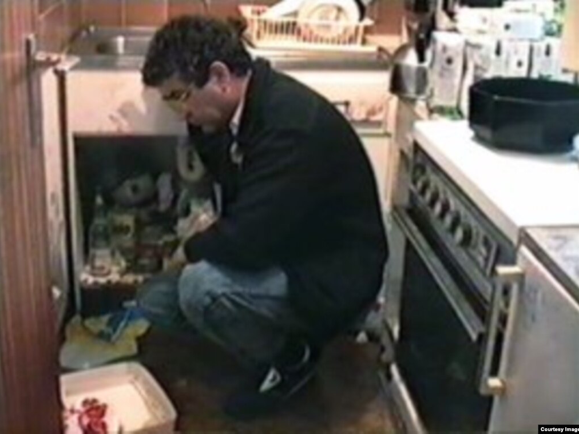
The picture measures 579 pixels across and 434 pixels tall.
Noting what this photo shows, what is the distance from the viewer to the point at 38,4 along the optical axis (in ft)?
5.35

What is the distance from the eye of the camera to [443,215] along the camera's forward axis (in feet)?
5.11

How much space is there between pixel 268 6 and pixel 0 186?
5.17 feet

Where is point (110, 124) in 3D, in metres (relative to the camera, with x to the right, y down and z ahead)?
(-0.50, -0.26, 2.18)

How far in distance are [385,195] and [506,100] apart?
857mm

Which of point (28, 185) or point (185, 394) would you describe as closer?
point (28, 185)

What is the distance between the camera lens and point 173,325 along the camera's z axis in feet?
6.86

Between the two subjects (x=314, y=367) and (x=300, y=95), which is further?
(x=314, y=367)

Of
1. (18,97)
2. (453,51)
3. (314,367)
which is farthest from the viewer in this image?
(314,367)

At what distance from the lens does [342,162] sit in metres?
1.88

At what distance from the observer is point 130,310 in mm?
2365

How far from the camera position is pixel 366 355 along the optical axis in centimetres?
233

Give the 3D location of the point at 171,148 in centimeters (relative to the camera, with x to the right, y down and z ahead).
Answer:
(-39, -23, 255)

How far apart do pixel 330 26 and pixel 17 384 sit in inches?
58.5

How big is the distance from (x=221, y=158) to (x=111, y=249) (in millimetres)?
662

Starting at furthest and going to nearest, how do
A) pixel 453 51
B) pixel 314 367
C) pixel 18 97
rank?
1. pixel 314 367
2. pixel 453 51
3. pixel 18 97

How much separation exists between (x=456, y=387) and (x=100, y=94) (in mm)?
1264

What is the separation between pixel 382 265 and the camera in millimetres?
1957

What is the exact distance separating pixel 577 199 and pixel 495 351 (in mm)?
300

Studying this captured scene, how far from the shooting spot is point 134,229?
2490 mm

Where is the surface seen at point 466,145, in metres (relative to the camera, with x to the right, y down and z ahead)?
(0.36, -0.15, 1.57)

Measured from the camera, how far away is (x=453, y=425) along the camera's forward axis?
1512 mm
